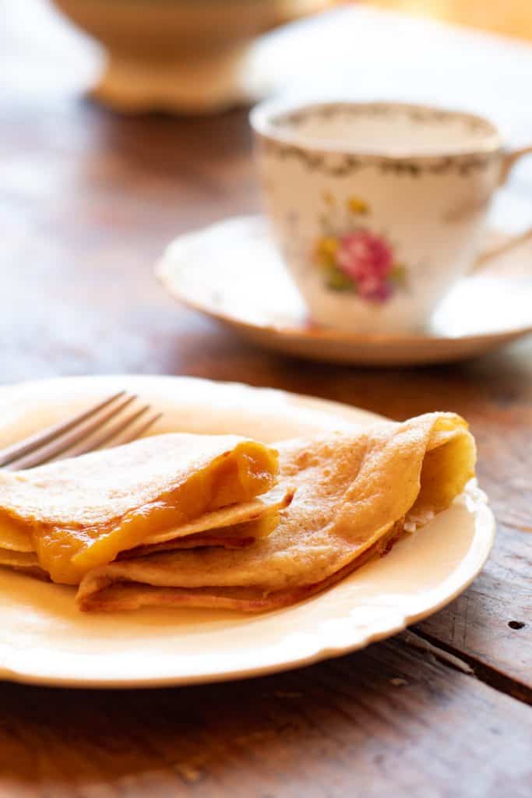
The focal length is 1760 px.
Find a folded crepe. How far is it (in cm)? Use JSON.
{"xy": [313, 522], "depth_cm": 56.1}
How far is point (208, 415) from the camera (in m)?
0.664
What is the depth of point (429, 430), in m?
0.578
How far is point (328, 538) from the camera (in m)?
0.556
